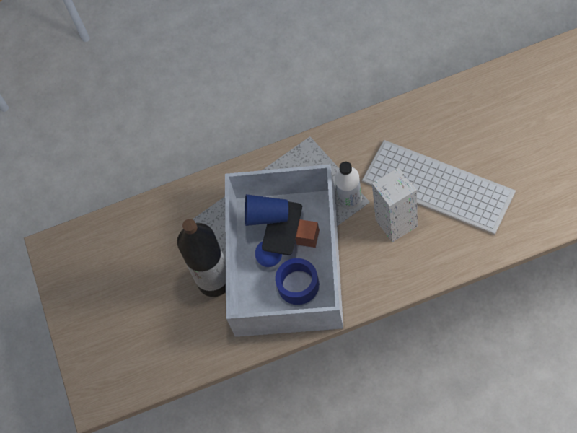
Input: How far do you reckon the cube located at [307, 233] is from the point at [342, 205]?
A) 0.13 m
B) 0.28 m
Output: A
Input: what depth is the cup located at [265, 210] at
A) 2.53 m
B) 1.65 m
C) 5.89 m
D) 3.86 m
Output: A
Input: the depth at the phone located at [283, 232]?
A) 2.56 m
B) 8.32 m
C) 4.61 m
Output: A
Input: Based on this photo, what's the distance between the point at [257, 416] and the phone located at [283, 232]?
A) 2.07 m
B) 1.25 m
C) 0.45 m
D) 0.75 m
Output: D
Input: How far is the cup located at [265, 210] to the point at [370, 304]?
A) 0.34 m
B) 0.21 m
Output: A
